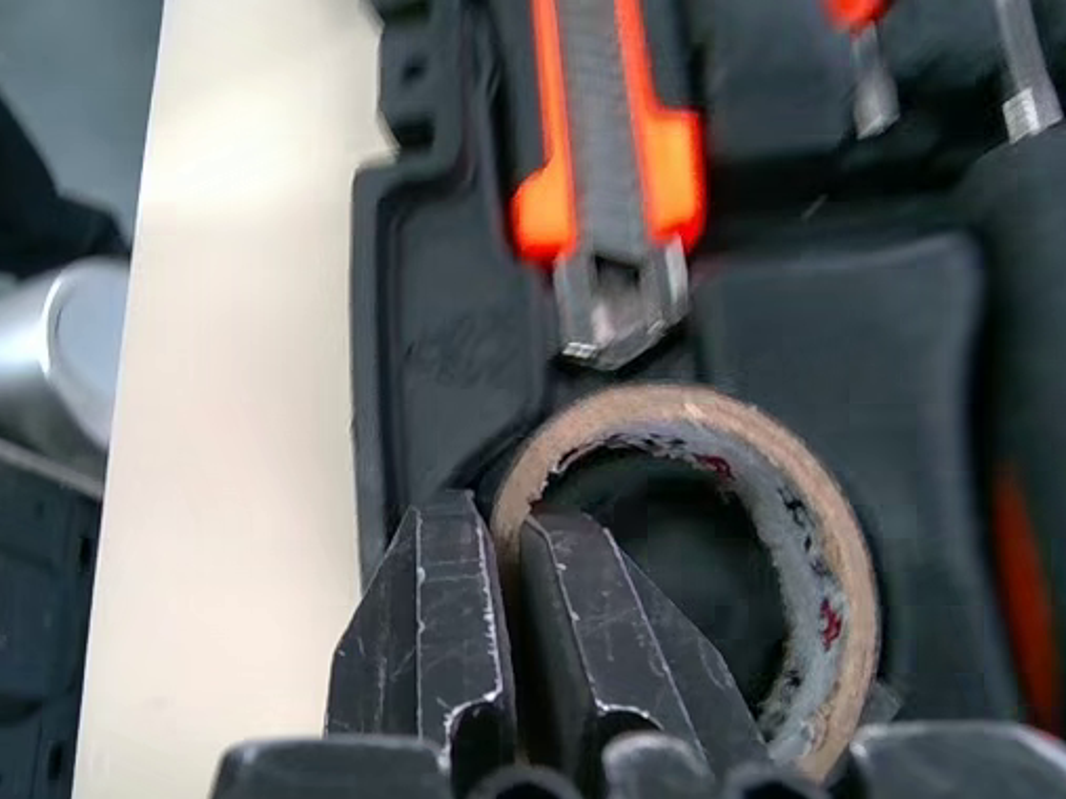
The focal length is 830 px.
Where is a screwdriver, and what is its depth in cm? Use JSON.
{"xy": [610, 211], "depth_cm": 12.5}
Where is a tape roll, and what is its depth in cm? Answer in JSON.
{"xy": [690, 425], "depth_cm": 9.7}
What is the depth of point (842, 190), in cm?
12.2
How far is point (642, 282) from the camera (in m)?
0.120
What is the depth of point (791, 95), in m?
0.122
